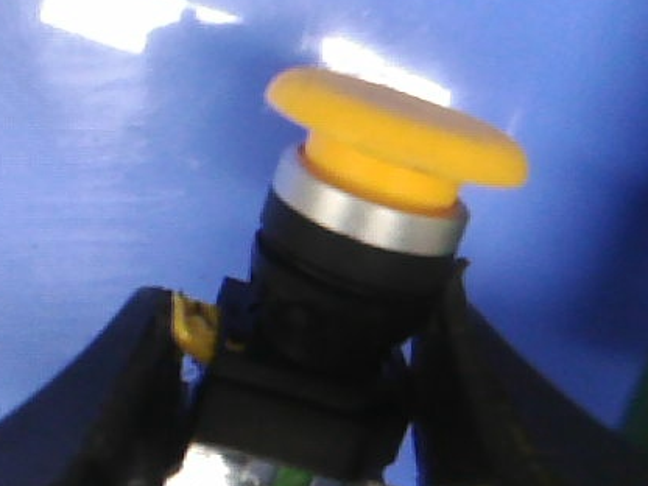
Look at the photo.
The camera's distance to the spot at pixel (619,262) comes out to 19.3 cm.
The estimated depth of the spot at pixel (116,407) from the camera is 8.5 cm.
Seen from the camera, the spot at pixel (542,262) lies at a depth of 19.2 cm.
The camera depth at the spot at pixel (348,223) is 10.6 cm.
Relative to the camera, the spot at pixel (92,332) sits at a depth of 18.8 cm.
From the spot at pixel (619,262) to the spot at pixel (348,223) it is 11.2 cm.
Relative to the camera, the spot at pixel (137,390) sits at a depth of 9.2 cm.
